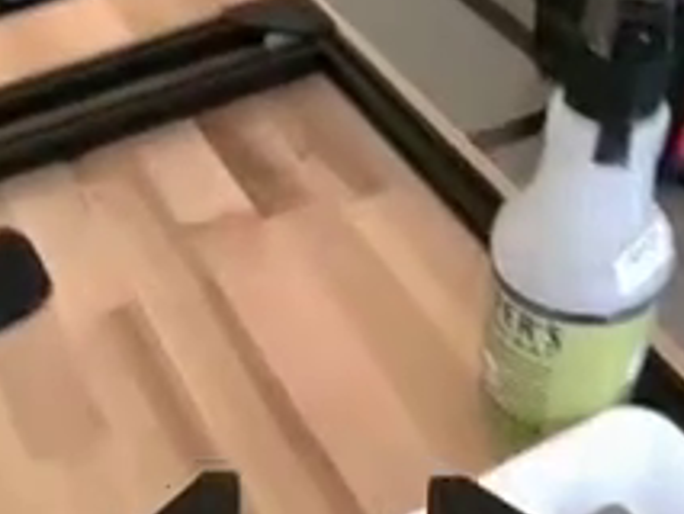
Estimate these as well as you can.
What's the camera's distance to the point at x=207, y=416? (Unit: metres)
The point at x=207, y=416 sits about 0.513 metres away.

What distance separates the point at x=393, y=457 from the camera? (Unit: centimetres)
About 49.5 centimetres from the camera.

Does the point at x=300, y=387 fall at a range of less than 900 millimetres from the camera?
Yes

